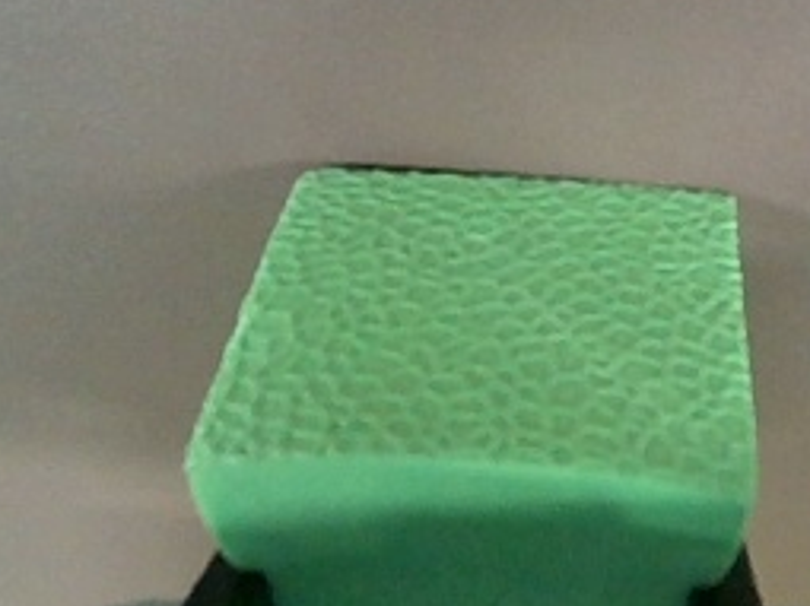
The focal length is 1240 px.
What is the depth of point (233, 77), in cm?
17.4
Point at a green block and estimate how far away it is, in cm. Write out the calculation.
Position in the image: (478, 436)
Edge pixels: (192, 486), (744, 526)
Size in pixels = sqrt((744 - 192)^2 + (526 - 486)^2) = 553 px
Real size ≈ 5.8 cm
Distance from the camera = focal length * real size / size in pixels = 1240 * 5.8 / 553 = 13.0 cm
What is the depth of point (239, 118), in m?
0.178
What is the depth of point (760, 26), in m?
0.162
